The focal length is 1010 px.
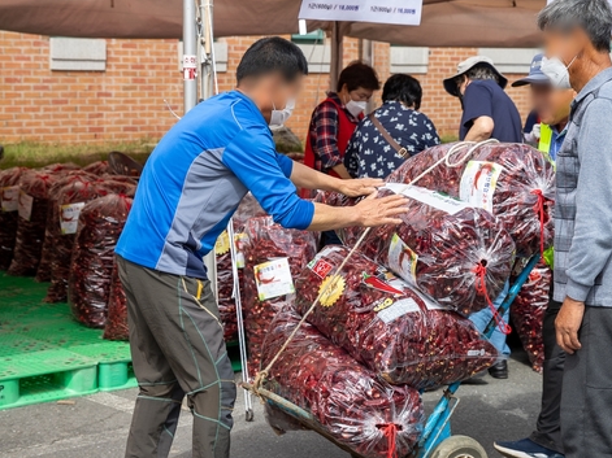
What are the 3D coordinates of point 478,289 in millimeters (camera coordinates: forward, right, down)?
(3836, 648, 229)

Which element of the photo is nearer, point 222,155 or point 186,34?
point 222,155

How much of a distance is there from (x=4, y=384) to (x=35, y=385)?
0.25m

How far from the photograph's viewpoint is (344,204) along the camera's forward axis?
16.8 ft

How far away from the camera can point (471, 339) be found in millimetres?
3906

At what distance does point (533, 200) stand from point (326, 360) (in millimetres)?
1008

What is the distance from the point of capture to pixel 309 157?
7043mm

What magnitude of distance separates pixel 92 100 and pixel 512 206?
10098mm

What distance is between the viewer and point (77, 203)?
276 inches

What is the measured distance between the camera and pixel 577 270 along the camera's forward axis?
10.7ft

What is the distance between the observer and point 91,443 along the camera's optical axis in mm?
4798

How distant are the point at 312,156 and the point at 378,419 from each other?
3.48 meters

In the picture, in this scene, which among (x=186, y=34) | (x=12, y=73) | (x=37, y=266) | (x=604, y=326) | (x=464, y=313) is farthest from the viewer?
(x=12, y=73)

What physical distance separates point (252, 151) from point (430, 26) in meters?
7.66

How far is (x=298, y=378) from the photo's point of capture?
3904 mm

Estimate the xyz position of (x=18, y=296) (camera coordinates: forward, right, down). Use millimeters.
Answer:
(7372, -2131, 503)

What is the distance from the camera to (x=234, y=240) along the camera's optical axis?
5465 mm

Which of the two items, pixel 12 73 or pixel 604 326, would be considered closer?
pixel 604 326

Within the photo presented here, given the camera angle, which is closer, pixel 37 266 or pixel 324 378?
pixel 324 378

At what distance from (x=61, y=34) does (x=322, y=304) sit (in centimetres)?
603

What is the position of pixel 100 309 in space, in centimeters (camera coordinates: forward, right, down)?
(635, -131, 51)

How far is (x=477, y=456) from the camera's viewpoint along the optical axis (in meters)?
4.08

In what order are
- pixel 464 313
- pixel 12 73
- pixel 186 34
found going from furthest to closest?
1. pixel 12 73
2. pixel 186 34
3. pixel 464 313
